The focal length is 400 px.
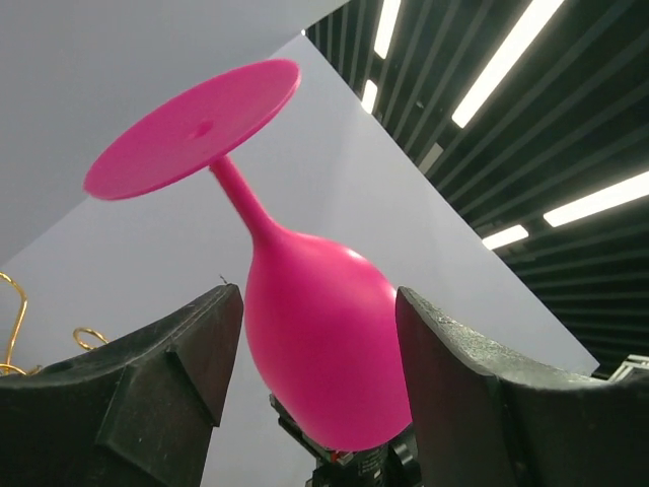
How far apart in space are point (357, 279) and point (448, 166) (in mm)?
3468

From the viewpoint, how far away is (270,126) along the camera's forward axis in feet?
3.030

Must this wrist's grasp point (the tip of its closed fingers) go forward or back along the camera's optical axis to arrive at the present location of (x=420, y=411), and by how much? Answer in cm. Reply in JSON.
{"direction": "back", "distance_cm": 4.7}

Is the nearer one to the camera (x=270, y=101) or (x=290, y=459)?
(x=270, y=101)

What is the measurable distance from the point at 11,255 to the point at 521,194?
115.94 inches

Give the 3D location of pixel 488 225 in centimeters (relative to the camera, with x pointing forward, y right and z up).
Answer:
(355.3, 143.1, 19.5)

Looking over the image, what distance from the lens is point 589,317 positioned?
10.436 feet

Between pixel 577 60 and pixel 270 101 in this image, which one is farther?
pixel 577 60

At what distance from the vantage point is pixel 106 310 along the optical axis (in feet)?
2.735

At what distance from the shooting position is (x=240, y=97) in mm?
124

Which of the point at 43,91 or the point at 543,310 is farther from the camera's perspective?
the point at 543,310

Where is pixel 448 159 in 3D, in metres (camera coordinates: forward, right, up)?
(3.333, 1.009, 0.737)

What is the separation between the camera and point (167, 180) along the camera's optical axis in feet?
0.322

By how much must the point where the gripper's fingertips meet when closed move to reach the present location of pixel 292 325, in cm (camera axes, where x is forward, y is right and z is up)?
(1.0, -1.0, -1.5)

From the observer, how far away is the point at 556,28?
6.088 ft

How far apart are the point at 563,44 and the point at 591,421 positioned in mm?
2359

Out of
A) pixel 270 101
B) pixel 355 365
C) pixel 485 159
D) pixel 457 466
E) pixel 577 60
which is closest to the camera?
pixel 457 466

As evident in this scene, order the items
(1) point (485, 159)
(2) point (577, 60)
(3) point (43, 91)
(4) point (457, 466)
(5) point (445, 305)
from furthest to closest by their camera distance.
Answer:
(1) point (485, 159)
(2) point (577, 60)
(5) point (445, 305)
(3) point (43, 91)
(4) point (457, 466)

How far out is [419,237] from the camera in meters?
0.932

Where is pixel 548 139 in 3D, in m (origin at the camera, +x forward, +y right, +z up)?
(2.348, 1.309, 0.644)

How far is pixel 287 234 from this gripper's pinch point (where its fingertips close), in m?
0.027

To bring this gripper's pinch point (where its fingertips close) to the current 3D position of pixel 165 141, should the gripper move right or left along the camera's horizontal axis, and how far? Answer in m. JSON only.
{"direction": "left", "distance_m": 0.046}

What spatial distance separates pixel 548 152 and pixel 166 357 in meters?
2.748

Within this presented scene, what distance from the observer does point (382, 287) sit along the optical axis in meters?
0.178

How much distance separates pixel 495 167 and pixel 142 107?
2.668 meters

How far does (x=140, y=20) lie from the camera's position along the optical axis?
62.3 centimetres

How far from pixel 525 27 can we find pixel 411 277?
1.661m
